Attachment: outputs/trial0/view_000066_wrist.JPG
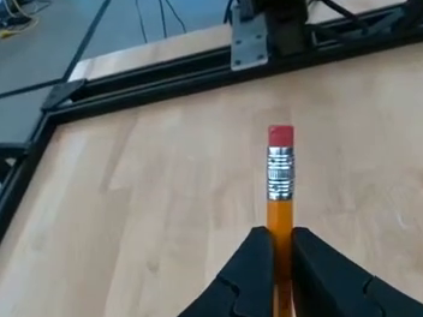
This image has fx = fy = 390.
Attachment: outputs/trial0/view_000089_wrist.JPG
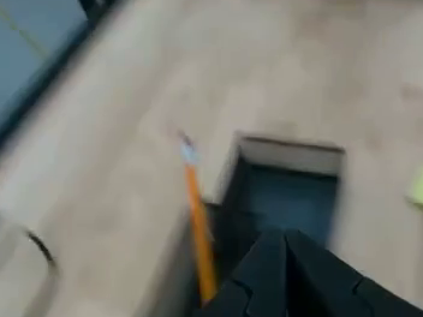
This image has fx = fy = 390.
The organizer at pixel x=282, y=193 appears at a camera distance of 383 mm.
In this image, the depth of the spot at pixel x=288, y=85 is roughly 473 mm.
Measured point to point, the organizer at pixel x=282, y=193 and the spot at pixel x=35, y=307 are 256 mm apart.
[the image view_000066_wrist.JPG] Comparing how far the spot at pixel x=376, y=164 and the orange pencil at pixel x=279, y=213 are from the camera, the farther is the spot at pixel x=376, y=164.
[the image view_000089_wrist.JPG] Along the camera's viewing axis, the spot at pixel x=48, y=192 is 444 mm out.
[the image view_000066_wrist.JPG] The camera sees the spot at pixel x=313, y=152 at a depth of 398 mm.
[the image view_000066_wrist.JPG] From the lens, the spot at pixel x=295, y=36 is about 484 mm away.
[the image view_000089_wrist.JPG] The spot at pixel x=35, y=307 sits 366 mm from the camera.
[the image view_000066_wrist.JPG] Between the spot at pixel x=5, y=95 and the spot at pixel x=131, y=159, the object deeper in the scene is the spot at pixel x=5, y=95.
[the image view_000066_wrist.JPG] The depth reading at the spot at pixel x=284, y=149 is 104 mm.
